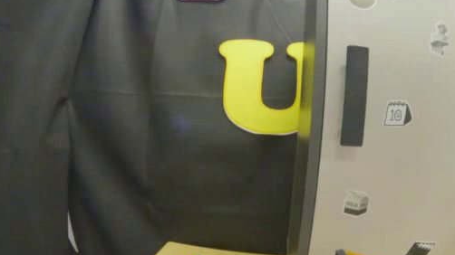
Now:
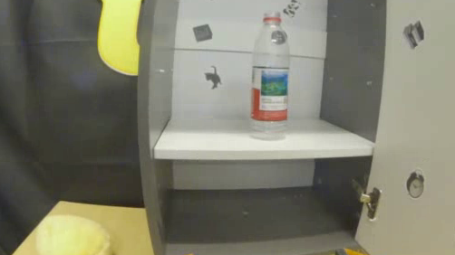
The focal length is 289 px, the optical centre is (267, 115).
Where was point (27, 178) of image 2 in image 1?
[137, 218]
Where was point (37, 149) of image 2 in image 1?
[153, 192]
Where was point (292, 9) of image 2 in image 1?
hidden
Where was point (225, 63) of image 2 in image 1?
hidden
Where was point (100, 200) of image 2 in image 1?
[212, 243]
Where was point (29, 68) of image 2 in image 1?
[150, 116]
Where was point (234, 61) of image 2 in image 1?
hidden
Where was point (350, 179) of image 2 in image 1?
out of view
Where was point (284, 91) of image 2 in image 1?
hidden
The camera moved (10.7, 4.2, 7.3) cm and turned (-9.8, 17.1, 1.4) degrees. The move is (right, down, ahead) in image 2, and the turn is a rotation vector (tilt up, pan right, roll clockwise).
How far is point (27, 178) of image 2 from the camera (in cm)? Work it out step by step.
In image 1: (137, 218)
Lens distortion: too large to triangulate
Depth by eye ≈ 70.8 cm
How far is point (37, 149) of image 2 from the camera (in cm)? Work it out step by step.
In image 1: (153, 192)
Lens distortion: too large to triangulate
Depth by eye ≈ 71.5 cm
